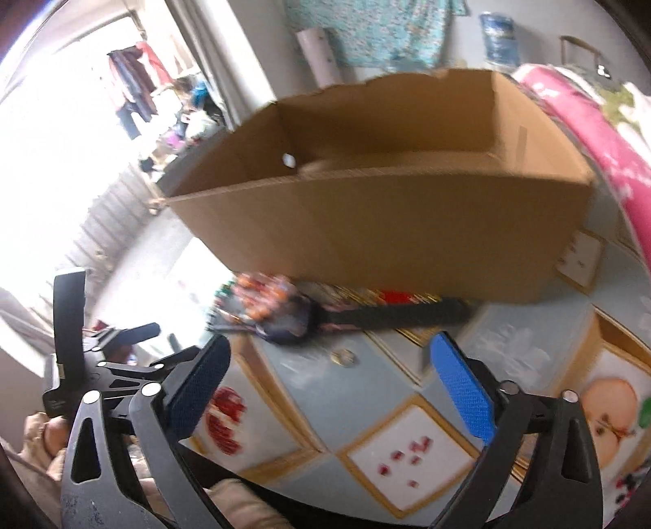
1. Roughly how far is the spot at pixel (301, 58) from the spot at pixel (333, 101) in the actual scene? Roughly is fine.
It comes to 1716 mm.
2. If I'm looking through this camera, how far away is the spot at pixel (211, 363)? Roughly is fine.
I'd say 92 mm.
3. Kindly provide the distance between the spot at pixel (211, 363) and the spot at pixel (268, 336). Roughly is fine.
Around 89 mm, point to point.
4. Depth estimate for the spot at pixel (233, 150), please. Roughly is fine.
Somewhere near 223 mm.
